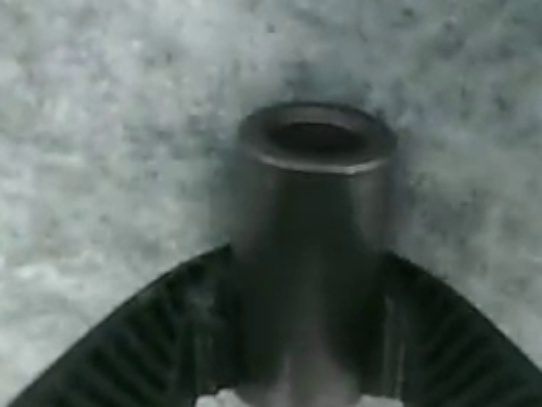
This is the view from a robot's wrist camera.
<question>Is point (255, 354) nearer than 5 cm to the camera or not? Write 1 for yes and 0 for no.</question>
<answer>0</answer>
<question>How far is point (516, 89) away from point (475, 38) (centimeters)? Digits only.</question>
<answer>0.8</answer>
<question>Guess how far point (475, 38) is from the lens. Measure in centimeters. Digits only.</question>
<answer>10.5</answer>
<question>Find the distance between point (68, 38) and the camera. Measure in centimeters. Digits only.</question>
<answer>11.2</answer>
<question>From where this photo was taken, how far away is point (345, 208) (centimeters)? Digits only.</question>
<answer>10.1</answer>
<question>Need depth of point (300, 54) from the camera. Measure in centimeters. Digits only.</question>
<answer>10.9</answer>
